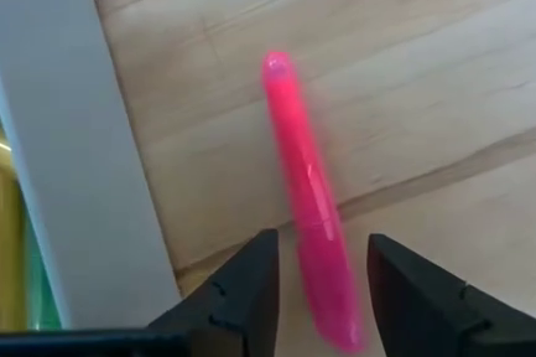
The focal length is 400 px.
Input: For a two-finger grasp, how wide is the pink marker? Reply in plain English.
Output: A gripper closing on the pink marker needs an opening of about 1.2 cm.
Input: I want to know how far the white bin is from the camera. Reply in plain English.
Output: From where the picture was taken, the white bin is about 9.3 cm away.
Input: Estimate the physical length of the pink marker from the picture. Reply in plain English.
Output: Measured end to end, the pink marker is approximately 8.8 cm.
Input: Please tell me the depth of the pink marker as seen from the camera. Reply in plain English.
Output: The pink marker sits 11.1 cm from the camera.
